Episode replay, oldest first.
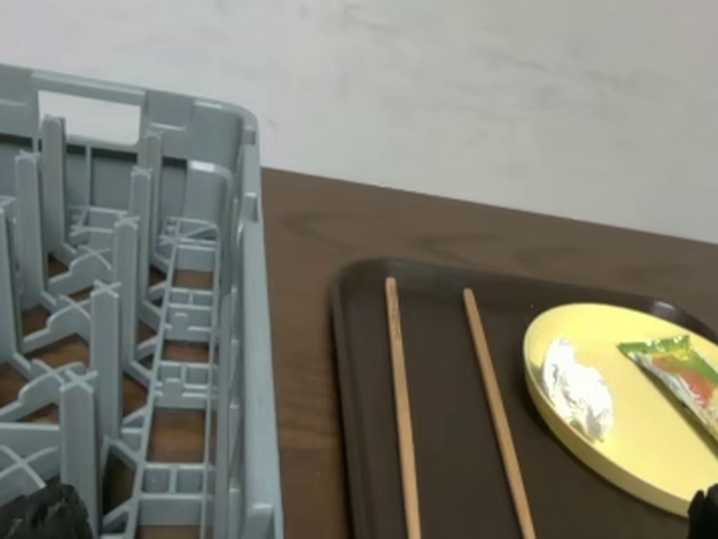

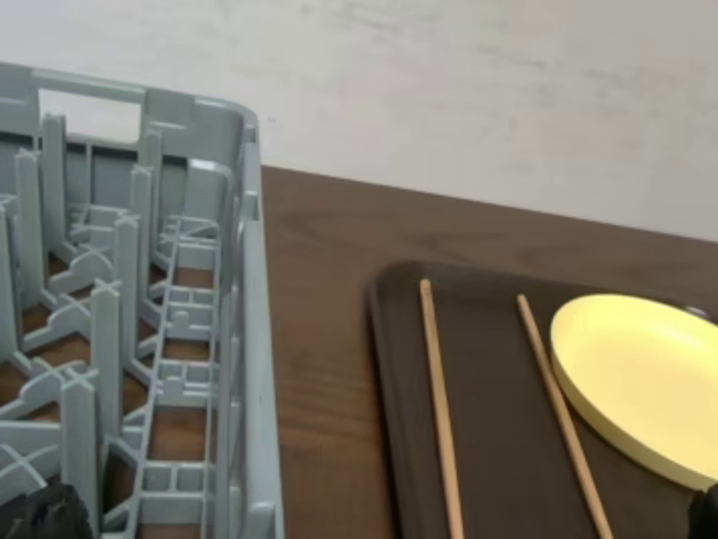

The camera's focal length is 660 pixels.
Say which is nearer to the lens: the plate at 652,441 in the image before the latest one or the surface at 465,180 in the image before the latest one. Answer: Pretty sure it's the plate at 652,441 in the image before the latest one.
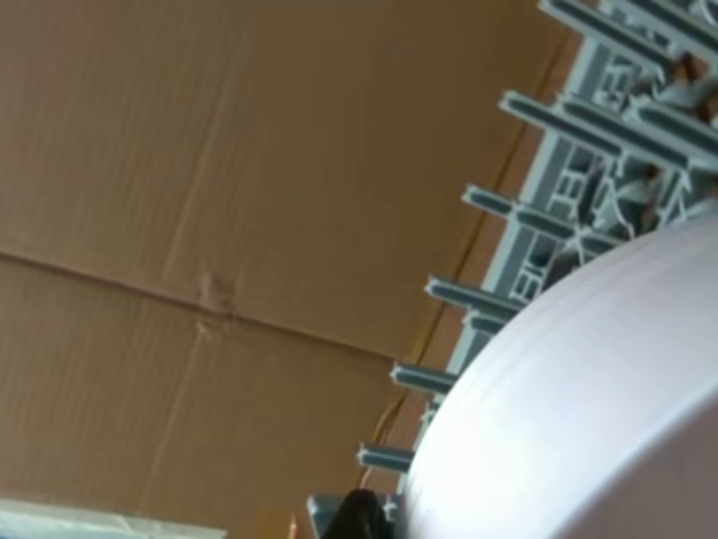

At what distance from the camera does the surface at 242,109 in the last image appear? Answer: I'd say 18.3 inches.
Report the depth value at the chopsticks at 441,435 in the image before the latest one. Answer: It's roughly 13.5 inches from the lens.
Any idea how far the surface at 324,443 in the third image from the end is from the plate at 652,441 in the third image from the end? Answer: ~7.7 inches
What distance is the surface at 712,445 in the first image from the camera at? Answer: The surface at 712,445 in the first image sits about 15.0 inches away.
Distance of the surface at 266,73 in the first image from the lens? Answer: Close to 22.2 inches.
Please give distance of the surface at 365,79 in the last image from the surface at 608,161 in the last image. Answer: roughly 7.5 inches
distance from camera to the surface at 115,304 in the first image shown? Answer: The camera is 9.8 inches from the surface at 115,304 in the first image shown.
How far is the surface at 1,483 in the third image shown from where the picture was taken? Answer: The surface at 1,483 in the third image shown sits about 20.1 inches away.
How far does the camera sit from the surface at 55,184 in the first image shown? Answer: It's roughly 15.4 inches from the lens.
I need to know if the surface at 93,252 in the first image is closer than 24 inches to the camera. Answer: yes
